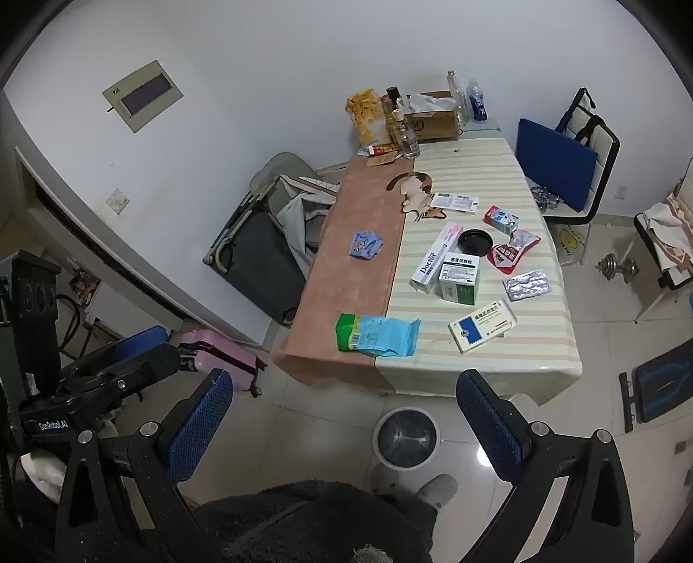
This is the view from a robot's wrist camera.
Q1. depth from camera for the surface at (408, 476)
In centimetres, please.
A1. About 95.2 cm.

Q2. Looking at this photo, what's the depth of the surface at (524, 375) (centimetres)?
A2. That's 43.4 cm.

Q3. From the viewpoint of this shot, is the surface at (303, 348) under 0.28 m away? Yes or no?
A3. No.

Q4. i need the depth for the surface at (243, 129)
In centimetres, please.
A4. About 131.0 cm.

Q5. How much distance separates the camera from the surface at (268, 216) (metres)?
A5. Maybe 1.367 m.

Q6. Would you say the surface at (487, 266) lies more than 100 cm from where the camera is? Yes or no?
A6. No.

